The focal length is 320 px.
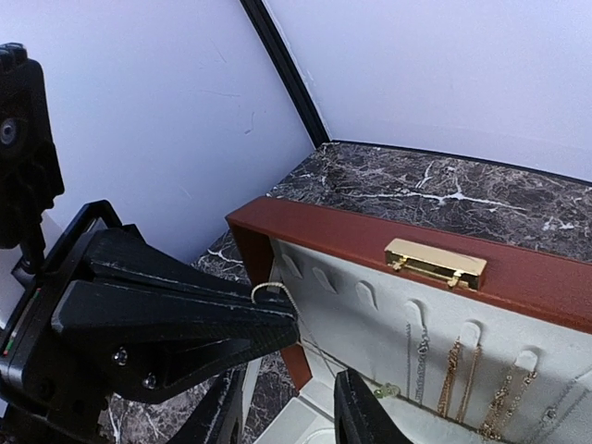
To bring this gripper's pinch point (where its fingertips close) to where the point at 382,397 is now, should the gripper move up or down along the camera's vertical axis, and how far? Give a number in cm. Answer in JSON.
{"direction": "down", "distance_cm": 5.6}

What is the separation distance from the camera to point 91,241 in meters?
0.107

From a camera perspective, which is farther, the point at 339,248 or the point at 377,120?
the point at 377,120

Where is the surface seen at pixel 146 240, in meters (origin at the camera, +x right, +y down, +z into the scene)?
(-0.267, 0.032, 0.560)

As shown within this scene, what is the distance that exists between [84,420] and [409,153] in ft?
1.853

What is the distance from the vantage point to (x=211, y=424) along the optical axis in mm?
64

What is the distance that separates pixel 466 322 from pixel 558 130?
405 millimetres

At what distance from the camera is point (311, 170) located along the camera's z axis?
24.86 inches

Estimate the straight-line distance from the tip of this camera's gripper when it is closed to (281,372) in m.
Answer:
0.263

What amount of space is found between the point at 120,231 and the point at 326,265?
9.6 centimetres

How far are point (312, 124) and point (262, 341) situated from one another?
2.197 feet

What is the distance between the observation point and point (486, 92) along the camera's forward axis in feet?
1.215

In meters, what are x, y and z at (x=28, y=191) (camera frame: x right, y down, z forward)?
(-0.078, -0.010, 0.073)

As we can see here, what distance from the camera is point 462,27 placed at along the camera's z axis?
327mm

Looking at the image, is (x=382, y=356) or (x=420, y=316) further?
(x=382, y=356)

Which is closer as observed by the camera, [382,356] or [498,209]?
[382,356]

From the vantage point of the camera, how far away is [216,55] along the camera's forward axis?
1.814 feet

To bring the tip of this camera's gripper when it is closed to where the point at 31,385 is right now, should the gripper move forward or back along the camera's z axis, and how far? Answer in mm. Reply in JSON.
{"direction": "back", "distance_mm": 28}

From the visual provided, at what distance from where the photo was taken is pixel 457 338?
0.111 meters

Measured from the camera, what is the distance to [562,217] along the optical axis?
11.36 inches

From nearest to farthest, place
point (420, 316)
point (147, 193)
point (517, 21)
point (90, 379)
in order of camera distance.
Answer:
point (90, 379) → point (420, 316) → point (517, 21) → point (147, 193)

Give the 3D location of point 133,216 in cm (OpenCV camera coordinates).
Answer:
(-28.2, -1.1, 53.5)

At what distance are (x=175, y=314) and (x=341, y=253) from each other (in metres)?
0.062

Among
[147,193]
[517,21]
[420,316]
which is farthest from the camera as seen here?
[147,193]

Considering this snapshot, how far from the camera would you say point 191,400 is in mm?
345

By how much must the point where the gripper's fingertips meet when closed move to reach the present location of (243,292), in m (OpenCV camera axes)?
(-0.015, -0.029, 0.009)

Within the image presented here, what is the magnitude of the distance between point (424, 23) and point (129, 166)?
532 millimetres
